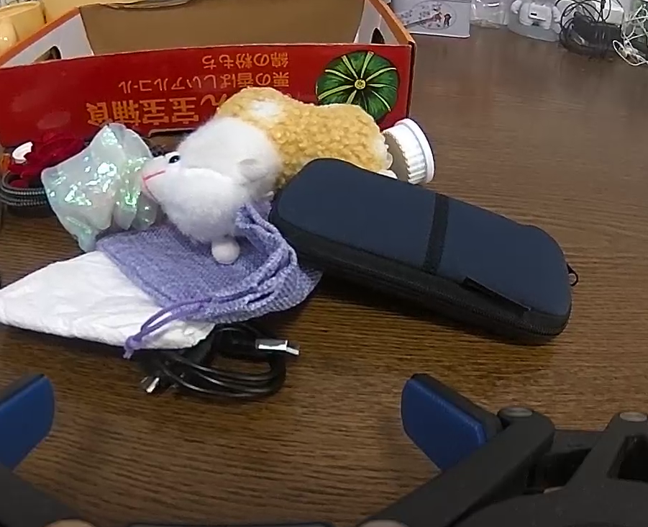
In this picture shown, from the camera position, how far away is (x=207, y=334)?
0.199 m

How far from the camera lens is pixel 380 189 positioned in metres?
0.245

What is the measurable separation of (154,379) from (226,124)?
13.7cm

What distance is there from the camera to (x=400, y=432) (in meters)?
0.194

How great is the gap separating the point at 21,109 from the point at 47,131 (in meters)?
0.028

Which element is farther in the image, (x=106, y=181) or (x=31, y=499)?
(x=106, y=181)

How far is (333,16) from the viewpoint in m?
0.535

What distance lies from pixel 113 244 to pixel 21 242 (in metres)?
0.076

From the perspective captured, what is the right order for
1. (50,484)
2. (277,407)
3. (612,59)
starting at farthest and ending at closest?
(612,59) > (277,407) > (50,484)

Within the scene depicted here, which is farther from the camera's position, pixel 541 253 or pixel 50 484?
pixel 541 253

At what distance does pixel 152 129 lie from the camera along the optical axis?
0.374 meters

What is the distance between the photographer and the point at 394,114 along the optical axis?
0.376 metres

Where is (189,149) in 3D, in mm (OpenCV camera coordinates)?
(-65, -56, 251)

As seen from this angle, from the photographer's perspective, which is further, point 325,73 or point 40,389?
point 325,73

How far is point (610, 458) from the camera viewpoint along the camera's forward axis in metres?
0.075

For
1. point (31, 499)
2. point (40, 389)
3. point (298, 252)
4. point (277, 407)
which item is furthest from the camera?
point (298, 252)

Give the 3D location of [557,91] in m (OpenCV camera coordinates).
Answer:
(0.252, -0.175, 0.506)

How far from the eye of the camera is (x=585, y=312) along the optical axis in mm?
248

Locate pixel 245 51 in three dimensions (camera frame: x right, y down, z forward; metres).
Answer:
(-0.049, -0.143, 0.339)

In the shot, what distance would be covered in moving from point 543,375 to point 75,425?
7.65 inches

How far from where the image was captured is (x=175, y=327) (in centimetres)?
18.8

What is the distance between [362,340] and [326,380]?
1.08 inches

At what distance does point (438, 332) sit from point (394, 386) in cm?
3.8
